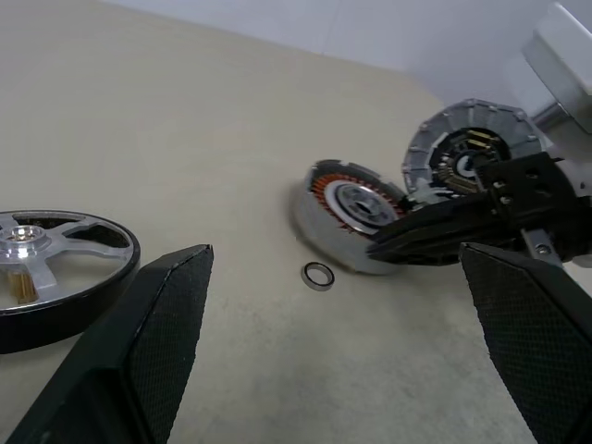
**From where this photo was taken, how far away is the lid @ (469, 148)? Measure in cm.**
21.0

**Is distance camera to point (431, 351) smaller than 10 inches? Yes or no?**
Yes.

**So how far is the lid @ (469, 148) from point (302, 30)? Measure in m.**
0.504

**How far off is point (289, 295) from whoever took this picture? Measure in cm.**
18.9

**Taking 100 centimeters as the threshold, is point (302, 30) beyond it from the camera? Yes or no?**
No.

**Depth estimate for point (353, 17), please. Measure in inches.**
25.0

